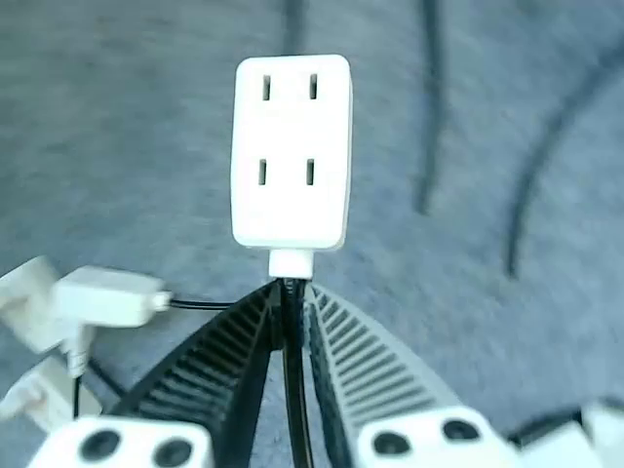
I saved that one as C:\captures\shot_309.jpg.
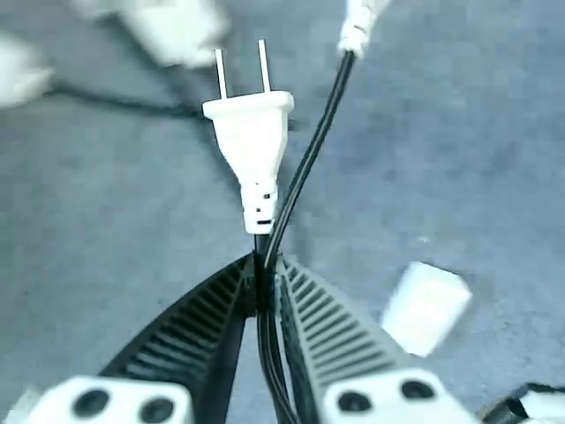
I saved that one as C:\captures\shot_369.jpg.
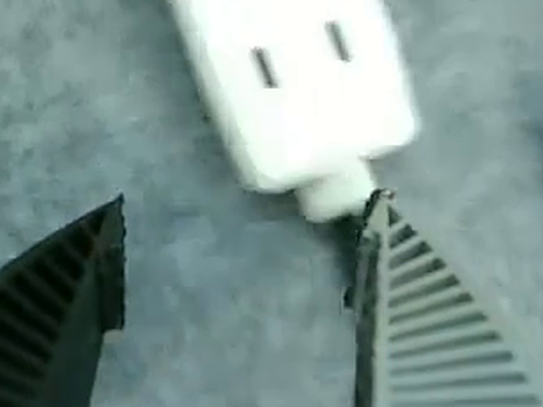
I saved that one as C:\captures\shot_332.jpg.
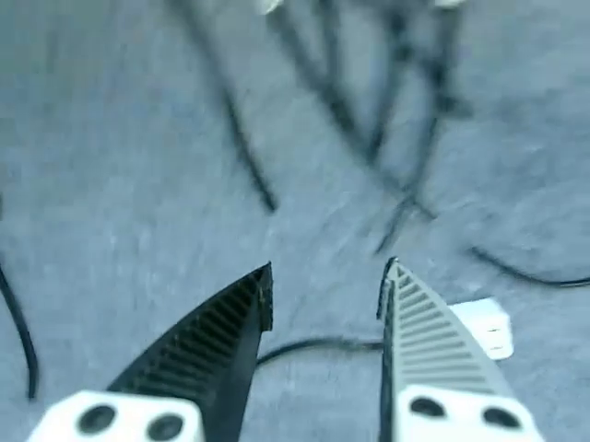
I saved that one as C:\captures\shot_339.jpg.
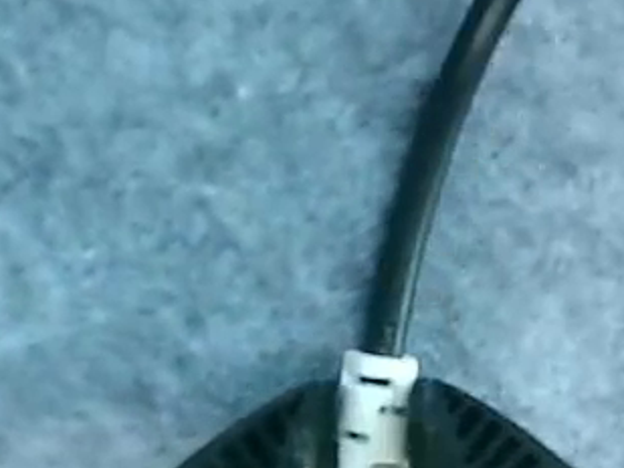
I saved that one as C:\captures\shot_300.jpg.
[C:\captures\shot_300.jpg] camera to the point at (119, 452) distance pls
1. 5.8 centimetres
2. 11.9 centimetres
2
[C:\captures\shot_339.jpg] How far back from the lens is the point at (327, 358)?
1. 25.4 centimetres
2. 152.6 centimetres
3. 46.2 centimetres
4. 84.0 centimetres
1
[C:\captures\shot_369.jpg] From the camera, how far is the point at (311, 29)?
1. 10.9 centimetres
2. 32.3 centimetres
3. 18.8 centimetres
3
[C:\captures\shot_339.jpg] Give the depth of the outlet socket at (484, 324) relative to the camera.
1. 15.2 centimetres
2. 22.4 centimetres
2
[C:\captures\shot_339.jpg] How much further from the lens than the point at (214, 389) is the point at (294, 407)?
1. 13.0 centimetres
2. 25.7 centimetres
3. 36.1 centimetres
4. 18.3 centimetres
4
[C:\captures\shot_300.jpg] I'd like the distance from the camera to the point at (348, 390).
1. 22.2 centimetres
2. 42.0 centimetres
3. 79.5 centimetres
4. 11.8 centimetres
4
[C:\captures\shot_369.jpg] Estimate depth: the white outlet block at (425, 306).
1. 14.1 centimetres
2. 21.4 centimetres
2
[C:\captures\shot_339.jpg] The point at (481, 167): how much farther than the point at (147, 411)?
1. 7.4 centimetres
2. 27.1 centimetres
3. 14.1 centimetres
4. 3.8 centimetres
3
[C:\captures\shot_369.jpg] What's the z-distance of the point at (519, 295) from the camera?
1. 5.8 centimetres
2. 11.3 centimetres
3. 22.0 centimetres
3
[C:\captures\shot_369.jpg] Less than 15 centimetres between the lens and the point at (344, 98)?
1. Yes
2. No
2
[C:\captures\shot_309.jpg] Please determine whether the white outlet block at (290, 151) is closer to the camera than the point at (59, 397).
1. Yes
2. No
1
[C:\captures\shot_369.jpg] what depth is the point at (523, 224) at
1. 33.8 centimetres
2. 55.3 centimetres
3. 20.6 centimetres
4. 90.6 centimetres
3
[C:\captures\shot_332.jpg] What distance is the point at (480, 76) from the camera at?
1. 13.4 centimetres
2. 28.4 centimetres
1
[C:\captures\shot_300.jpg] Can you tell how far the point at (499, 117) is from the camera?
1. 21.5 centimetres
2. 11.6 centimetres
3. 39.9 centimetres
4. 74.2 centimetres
2
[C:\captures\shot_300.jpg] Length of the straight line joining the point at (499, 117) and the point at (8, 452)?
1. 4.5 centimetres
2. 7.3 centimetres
2
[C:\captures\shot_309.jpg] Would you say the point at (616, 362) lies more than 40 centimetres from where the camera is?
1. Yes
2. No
2
